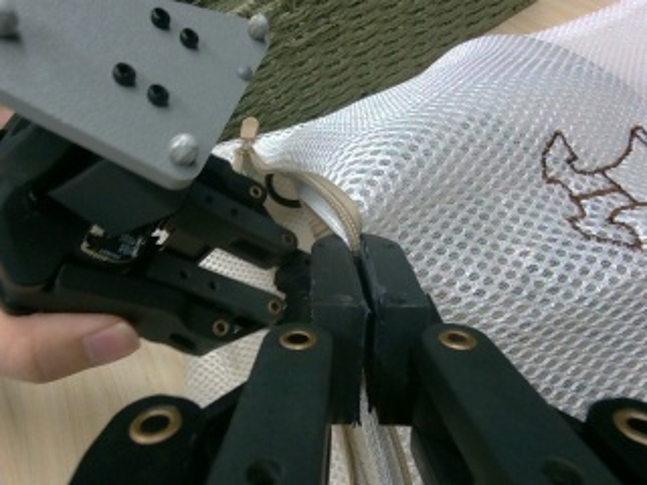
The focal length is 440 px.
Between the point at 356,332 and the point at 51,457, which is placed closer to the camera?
the point at 356,332

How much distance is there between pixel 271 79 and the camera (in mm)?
290

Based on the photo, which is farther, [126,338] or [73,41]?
[126,338]

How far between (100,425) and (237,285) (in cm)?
17.2

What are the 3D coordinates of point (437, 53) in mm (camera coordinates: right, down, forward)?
(94, -156, 363)

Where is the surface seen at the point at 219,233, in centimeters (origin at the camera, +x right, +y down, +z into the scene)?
(-3.4, -0.3, 14.2)

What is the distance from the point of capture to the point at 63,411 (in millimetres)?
260

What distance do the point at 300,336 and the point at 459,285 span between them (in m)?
0.095

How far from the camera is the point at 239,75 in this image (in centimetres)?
10.5

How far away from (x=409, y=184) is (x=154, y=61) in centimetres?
8.8

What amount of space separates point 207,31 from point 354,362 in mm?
83

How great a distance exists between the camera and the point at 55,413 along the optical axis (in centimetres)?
26.0

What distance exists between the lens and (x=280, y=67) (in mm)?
287

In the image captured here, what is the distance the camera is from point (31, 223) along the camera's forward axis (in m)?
0.113

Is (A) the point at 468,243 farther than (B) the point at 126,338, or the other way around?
(A) the point at 468,243

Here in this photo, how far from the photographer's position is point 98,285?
121 mm

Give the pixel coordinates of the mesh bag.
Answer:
[356, 243]

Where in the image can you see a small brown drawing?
[613,190]

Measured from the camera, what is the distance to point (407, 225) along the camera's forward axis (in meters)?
0.147
